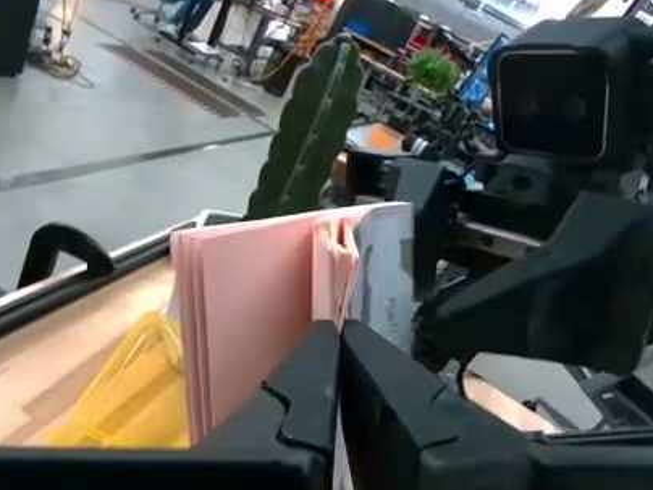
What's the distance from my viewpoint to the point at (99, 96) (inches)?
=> Close to 143.6 in.
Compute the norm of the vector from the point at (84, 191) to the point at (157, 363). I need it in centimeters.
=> About 221.1 cm apart.
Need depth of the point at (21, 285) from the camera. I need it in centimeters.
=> 57.8 cm.
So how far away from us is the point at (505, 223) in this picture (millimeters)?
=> Roughly 249 mm.
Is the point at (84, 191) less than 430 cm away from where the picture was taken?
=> Yes
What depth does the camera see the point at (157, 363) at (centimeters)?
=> Around 52.2 cm.
